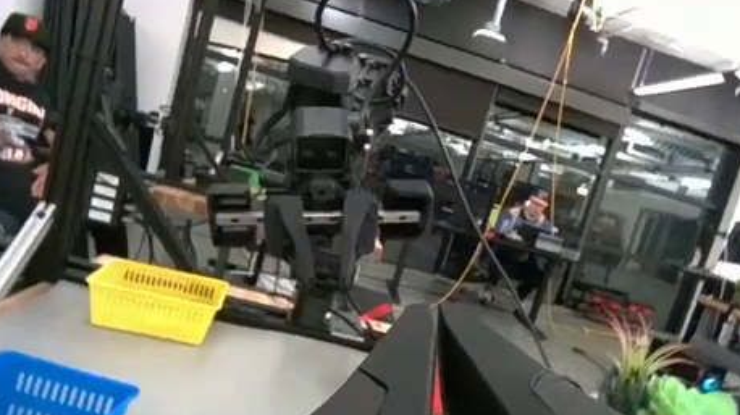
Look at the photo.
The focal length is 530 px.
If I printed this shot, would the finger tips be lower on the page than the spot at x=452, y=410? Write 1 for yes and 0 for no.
0.
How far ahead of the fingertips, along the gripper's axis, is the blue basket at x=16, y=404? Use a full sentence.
To be level with the blue basket at x=16, y=404, the gripper must still advance 22.8 centimeters.
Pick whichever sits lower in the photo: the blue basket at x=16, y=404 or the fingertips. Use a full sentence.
In the photo, the blue basket at x=16, y=404 appears lower than the fingertips.
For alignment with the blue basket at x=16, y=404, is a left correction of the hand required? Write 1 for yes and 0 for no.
1
